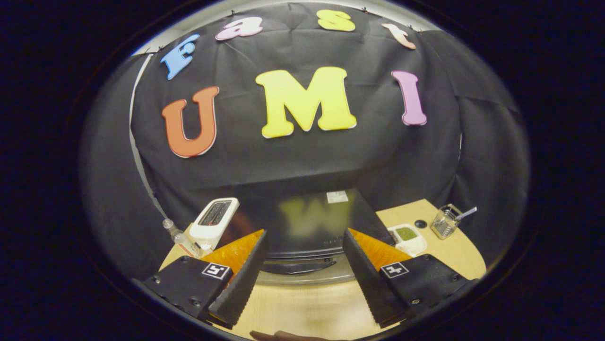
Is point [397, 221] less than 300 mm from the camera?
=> No.
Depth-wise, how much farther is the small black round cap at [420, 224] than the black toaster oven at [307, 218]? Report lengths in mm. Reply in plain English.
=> By about 112 mm.
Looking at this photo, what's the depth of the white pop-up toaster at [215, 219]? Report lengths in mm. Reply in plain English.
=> Maybe 354 mm.
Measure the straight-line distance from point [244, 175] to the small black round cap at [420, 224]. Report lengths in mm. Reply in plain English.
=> It comes to 712 mm.
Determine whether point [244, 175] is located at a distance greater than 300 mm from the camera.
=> Yes.
